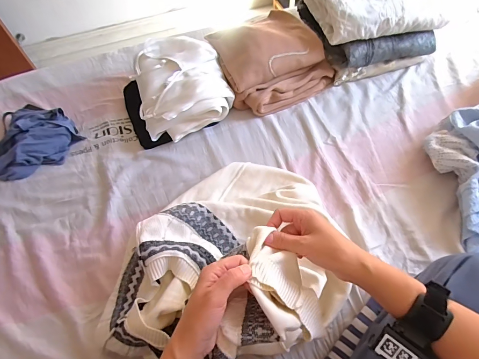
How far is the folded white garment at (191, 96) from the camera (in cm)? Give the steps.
Edge pixels: (176, 36), (176, 141)
Actual span: about 24.5 cm
Span in pixels = 141 - 36 = 105 px
Focal length: about 300 px
Depth = focal length * actual span / span in pixels = 300 * 24.5 / 105 = 70.0 cm
